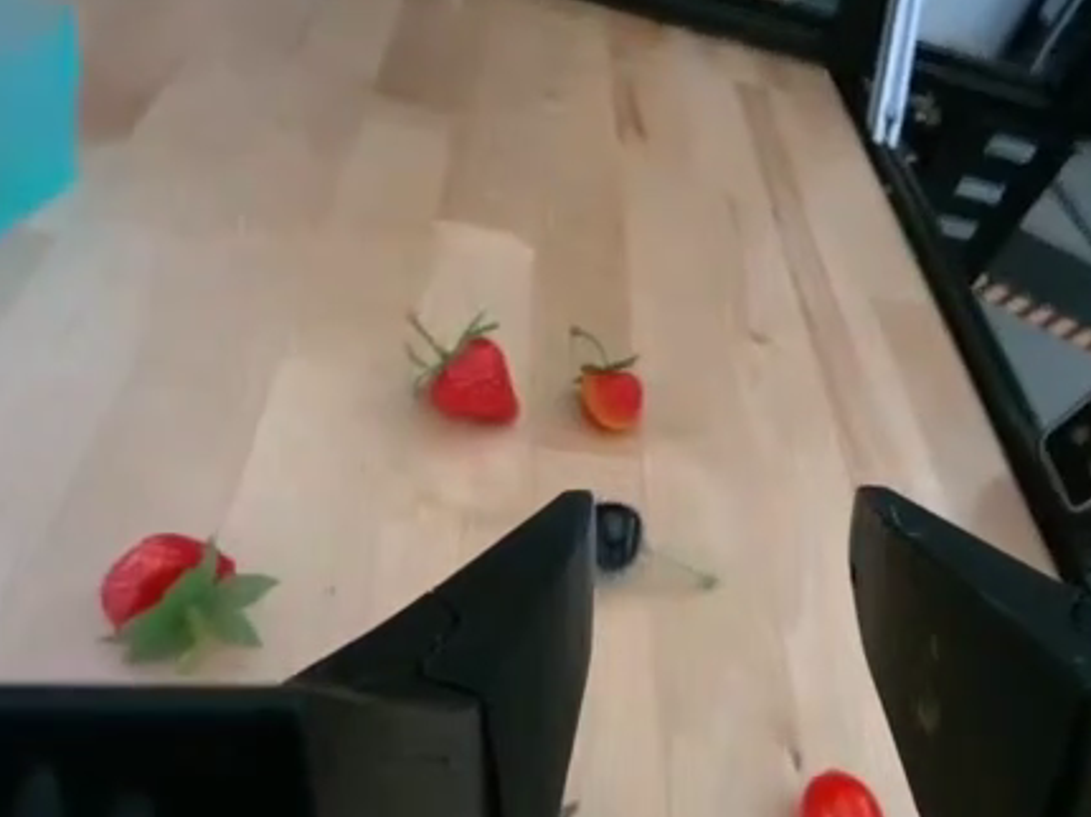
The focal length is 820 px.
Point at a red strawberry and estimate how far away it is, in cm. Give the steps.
Position in the image: (465, 381)
Edge pixels: (462, 334), (465, 420)
Size in pixels = √((465 - 462)² + (420 - 334)²) = 86 px
True size ≈ 3.2 cm
Distance = focal length · true size / size in pixels = 820 · 3.2 / 86 = 30.5 cm
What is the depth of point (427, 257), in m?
0.376
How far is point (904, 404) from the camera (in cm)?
40.6
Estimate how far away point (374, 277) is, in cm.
35.7
